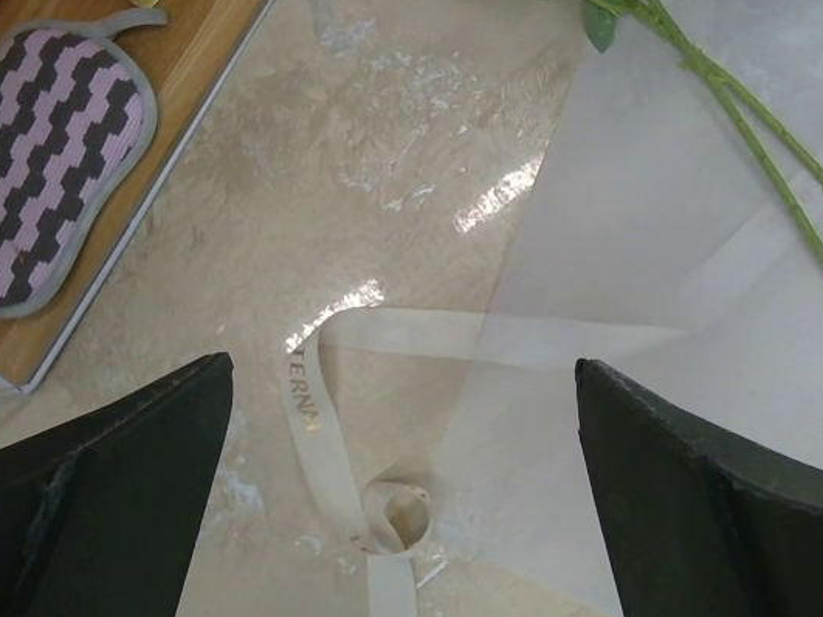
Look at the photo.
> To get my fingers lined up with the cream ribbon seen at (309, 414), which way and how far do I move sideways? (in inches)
Left 2.2 inches.
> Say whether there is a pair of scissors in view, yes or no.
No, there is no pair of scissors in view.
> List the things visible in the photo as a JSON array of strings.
["ribbon", "green plant stems", "translucent sheet", "patterned pad with grey edging", "wooden surface", "beige mottled surface", "dark gripper fingers"]
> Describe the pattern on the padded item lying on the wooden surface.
It has a stepped, zigzag-like pattern of alternating pink-purple and dark grey bands.
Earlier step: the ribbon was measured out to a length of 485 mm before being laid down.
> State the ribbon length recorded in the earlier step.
The ribbon length recorded in the earlier step was 485 mm.
